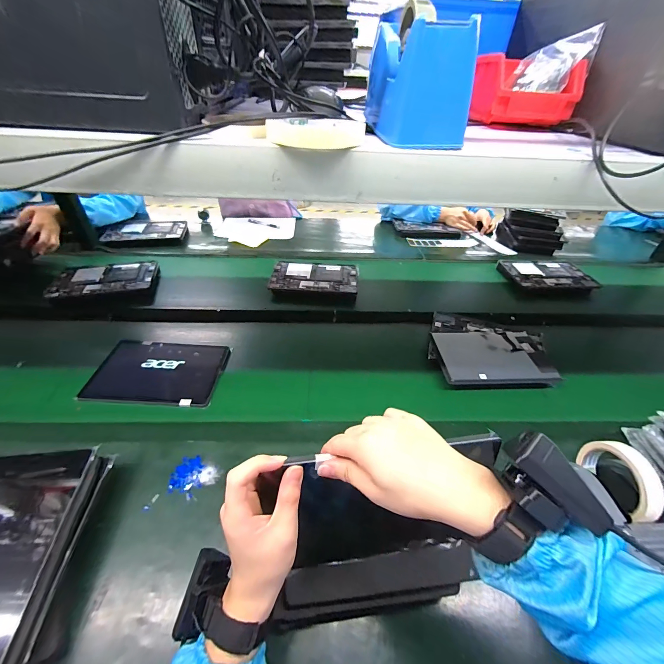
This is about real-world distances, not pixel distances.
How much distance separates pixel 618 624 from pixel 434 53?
1.454 ft

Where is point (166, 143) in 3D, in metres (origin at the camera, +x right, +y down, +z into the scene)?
(-0.150, -0.171, 0.286)

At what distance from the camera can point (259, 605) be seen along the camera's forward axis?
27.7 centimetres

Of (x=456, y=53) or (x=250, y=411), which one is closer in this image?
(x=456, y=53)

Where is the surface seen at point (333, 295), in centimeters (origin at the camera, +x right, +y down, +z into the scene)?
(0.5, -10.5, 89.6)

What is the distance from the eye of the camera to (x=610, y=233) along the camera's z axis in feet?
4.945

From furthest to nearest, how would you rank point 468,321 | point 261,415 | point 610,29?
point 468,321 > point 261,415 > point 610,29

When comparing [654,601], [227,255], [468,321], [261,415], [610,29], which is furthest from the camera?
[227,255]

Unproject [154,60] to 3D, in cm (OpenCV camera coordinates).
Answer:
(-14.9, -22.7, 26.5)

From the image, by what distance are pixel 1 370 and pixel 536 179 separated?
97.8 centimetres

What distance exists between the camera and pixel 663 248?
1.164 meters

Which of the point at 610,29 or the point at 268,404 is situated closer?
the point at 610,29

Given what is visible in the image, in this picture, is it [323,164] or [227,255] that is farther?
[227,255]

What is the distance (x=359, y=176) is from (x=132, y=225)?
1206 millimetres

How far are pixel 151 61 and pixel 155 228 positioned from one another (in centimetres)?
103.8

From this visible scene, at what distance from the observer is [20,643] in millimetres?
330

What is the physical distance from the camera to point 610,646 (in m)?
0.209

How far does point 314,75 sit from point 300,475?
0.661m

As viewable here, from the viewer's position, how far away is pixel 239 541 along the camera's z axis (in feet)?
0.874

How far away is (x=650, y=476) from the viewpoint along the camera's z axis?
0.375 meters

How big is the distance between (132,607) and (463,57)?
694mm

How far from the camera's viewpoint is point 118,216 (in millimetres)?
1143

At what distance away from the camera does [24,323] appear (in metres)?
1.104
